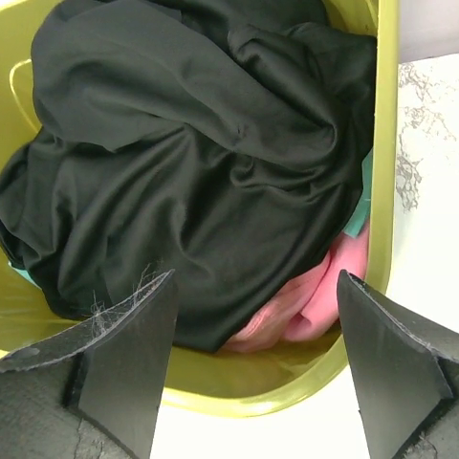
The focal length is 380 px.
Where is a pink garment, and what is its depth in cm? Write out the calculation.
Position in the image: (300, 313)
Edges: (291, 280), (333, 323)
Span in pixels = √((333 − 291)² + (323 − 280)²) = 60 px
Actual span ≈ 4.2 cm
Depth = focal length × actual span ÷ span in pixels = 380 × 4.2 ÷ 60 = 26.6 cm
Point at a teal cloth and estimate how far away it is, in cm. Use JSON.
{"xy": [360, 215], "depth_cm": 23.6}
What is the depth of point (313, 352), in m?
0.234
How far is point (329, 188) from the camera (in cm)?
21.5
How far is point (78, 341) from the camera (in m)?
0.082
